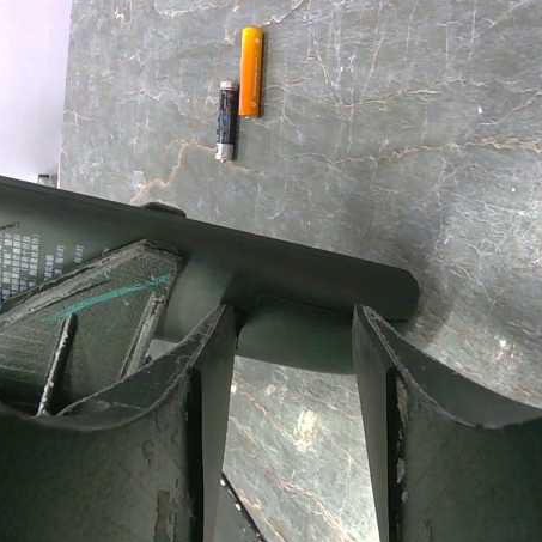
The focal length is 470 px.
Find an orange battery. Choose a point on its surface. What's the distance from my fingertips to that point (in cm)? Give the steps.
Where the fingertips would meet: pixel (293, 316), depth ≈ 14.9 cm
Orange battery: pixel (250, 72), depth ≈ 23.4 cm
Forward = object depth - fingertip depth = 23.4 - 14.9 = 8.5 cm
Right of the fingertips ≈ -2.3 cm
Down from the fingertips ≈ -11.2 cm
Total distance = sqrt(forward^2 + right^2 + down^2) = sqrt(8.5^2 + (-2.3)^2 + (-11.2)^2) = 14.2 cm
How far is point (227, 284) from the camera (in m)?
0.14
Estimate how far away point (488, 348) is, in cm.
15.7
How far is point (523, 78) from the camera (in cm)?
14.3
